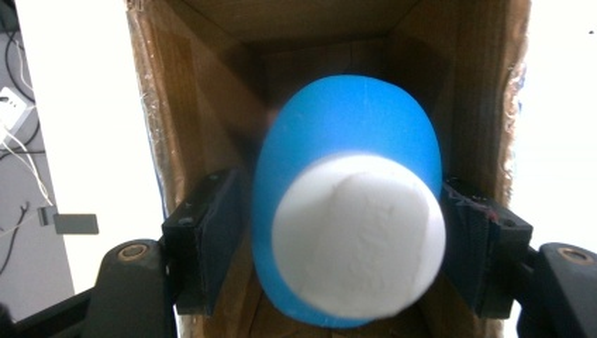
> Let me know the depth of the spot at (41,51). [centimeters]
Roughly 27.1 cm.
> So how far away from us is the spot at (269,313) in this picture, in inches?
Roughly 6.4 in.
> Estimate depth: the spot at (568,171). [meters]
Roughly 0.235 m.
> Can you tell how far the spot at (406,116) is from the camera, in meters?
Roughly 0.072 m.
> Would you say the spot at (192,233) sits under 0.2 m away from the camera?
Yes.
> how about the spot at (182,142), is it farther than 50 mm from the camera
Yes.
